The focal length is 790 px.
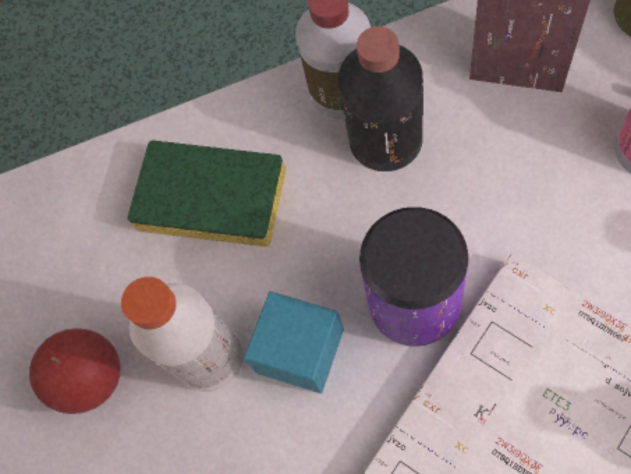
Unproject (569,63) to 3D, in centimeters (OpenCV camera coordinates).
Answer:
(21.1, -14.4, 64.2)

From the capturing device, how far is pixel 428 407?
0.574m

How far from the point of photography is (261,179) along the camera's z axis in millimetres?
660

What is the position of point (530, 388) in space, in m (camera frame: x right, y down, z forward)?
(0.159, 0.112, 0.569)

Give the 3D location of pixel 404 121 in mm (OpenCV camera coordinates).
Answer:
(69, -88, 607)

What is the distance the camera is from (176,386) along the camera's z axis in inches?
24.76

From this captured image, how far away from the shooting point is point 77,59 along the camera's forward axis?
1.521 meters

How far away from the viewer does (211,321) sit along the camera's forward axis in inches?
21.18

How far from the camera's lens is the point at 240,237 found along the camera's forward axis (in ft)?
2.136

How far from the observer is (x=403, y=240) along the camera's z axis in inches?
20.98

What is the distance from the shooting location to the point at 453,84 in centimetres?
70.0

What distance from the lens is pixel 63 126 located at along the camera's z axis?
147.0 centimetres
